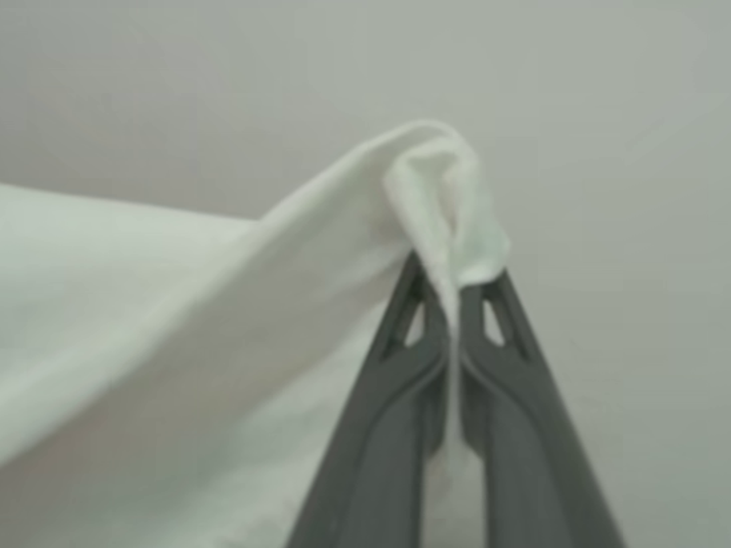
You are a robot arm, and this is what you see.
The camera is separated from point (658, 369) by 44 centimeters.
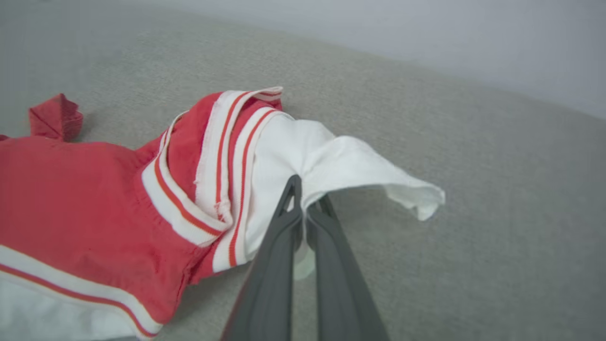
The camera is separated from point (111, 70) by 26 centimeters.
